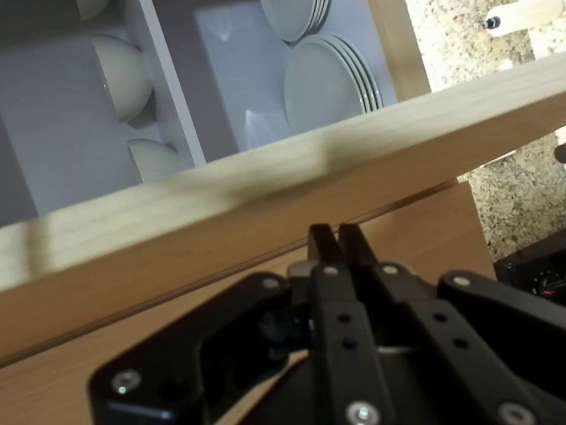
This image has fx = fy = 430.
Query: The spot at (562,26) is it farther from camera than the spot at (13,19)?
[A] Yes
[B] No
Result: A
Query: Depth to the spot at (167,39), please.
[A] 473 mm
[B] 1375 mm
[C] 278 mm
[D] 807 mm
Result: D
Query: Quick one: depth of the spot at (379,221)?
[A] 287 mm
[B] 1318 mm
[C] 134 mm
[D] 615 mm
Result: D
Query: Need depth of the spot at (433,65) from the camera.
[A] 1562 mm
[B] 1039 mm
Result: B
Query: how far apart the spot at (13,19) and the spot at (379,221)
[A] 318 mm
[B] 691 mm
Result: B
